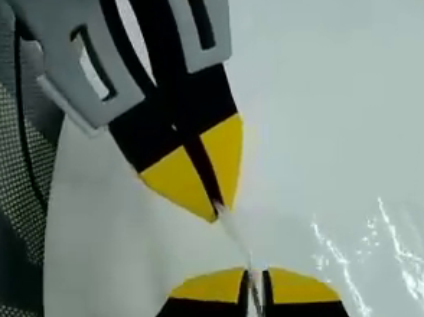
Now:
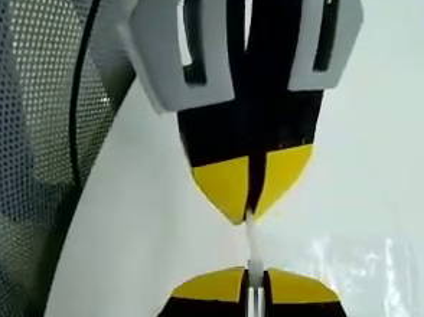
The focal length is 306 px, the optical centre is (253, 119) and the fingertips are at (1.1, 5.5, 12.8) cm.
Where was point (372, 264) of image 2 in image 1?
[373, 228]
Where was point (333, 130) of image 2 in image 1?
[275, 111]
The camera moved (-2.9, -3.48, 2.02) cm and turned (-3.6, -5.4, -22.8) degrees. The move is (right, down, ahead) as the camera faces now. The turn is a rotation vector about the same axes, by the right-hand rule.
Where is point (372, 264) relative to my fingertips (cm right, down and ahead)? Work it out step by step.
In image 1: (373, 228)
Lens distortion: too large to triangulate
Depth ≈ 22.8 cm
Right of the camera ≈ 10.3 cm
Down from the camera ≈ 12.5 cm
Offset = (right, down, depth) - fingertips = (10.3, 12.5, 22.8) - (1.1, 5.5, 12.8) = (9.2, 7.0, 10.0) cm
Between the fingers? no
